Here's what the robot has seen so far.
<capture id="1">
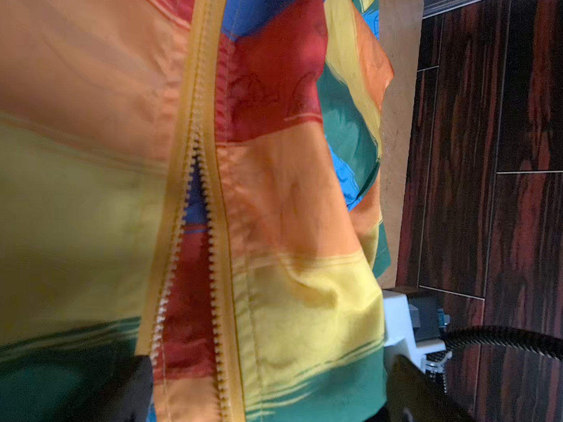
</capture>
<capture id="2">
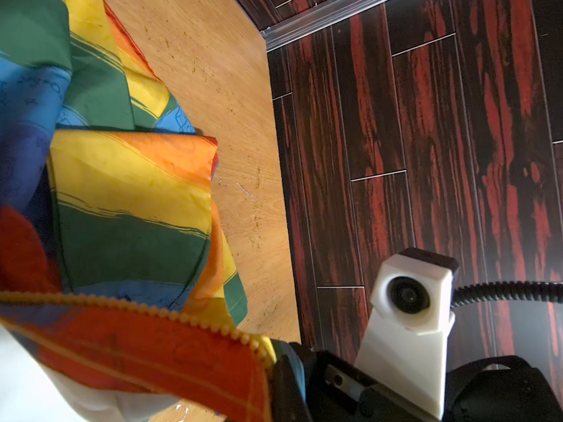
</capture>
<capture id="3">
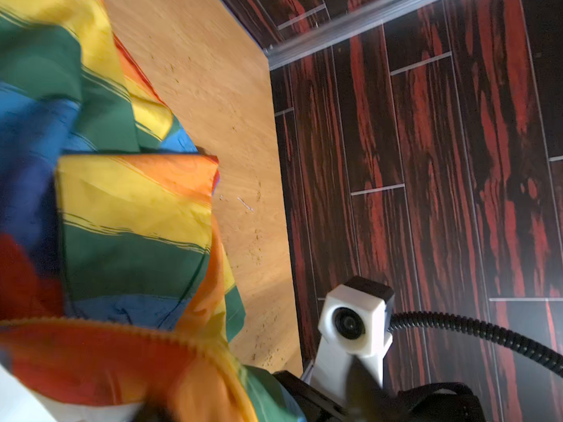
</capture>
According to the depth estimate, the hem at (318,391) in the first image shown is twelve centimetres from the camera.
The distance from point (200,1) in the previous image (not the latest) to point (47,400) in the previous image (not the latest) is forty-seven centimetres.
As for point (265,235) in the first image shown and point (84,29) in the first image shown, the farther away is point (265,235) in the first image shown.
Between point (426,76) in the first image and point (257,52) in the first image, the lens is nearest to point (257,52) in the first image.
